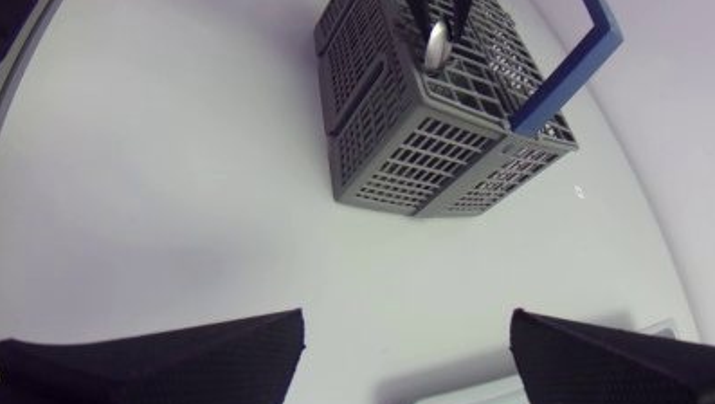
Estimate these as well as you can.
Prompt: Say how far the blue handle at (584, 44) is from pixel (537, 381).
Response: 18.4 cm

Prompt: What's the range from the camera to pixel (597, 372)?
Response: 5.9 cm

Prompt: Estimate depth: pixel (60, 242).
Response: 19.5 cm

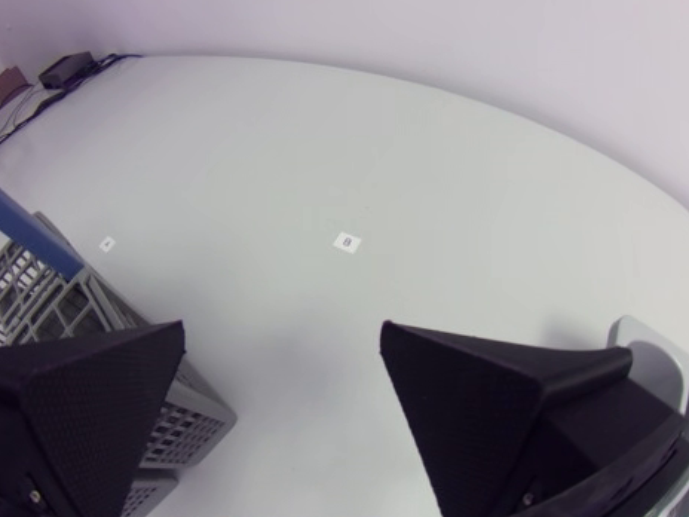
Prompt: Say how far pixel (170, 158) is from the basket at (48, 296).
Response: 27.4 cm

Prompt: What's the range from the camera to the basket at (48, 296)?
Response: 10.9 cm

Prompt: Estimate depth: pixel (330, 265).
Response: 25.3 cm

